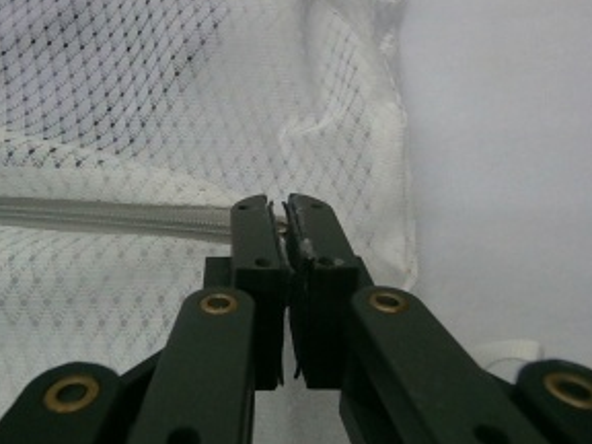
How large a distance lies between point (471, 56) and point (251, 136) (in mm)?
122

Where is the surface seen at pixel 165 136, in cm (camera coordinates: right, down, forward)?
(-5.3, -3.5, 17.8)

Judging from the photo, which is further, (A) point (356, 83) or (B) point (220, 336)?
(A) point (356, 83)

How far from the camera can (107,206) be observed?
0.158m

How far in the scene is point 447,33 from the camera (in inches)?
9.41

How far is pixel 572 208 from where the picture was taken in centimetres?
16.8

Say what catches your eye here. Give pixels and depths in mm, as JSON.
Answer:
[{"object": "zipper tape", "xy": [25, 214], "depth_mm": 157}]

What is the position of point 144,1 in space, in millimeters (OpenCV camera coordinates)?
(-64, -93, 182)

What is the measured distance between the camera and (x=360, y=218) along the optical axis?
153 mm

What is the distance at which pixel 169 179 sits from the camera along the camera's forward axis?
166 mm

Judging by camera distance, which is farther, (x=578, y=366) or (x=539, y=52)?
(x=539, y=52)

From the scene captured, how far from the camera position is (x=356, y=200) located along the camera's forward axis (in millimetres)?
158

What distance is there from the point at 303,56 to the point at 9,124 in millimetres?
125

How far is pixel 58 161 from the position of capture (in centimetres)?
16.4

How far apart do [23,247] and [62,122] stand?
0.183 ft

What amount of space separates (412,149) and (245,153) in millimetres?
72

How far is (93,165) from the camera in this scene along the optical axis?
0.544 ft

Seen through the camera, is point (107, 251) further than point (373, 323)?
Yes
